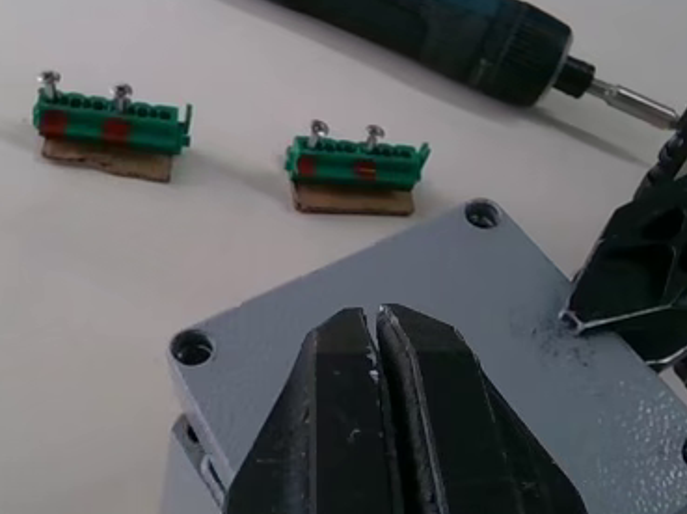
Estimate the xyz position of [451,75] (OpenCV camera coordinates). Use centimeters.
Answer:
(4.6, -7.7, 31.7)

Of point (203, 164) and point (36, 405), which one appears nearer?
point (36, 405)

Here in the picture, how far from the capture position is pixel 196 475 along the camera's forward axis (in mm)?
147

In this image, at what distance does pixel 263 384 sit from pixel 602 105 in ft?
0.907

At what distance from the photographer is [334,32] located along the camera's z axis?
0.320 metres

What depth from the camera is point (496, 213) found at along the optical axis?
15.0cm

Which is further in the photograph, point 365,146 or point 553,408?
point 365,146

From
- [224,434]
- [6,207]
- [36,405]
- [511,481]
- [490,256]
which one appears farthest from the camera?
[6,207]

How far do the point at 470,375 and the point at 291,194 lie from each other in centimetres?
18.3

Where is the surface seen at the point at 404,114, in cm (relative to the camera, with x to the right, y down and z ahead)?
(2.4, -5.7, 29.7)

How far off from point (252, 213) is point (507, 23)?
13.7 cm

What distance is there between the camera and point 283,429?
0.227 feet

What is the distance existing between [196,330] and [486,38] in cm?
21.8

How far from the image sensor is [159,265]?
21.6 cm

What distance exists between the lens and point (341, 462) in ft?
0.208

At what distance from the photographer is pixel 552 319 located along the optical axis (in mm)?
137

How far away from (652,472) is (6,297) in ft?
0.530

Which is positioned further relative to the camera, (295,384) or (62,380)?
(62,380)

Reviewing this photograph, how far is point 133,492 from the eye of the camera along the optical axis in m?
0.169

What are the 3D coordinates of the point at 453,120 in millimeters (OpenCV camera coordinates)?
(44, -56, 303)

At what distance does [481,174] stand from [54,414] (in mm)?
180

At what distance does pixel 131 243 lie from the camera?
21.8 cm

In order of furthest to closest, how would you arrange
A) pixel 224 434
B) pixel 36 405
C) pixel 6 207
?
pixel 6 207
pixel 36 405
pixel 224 434
